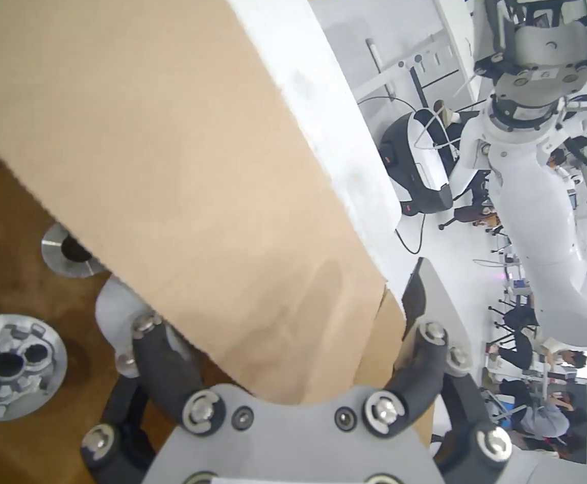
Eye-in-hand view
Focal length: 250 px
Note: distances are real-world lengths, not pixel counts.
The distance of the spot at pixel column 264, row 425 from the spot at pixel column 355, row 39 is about 228.1 cm.
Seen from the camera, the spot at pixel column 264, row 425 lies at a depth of 5.5 cm.
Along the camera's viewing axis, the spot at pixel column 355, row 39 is 171.0 cm out.
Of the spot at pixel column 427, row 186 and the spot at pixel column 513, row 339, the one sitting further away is the spot at pixel column 513, row 339.
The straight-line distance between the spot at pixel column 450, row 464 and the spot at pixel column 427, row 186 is 176.2 cm.
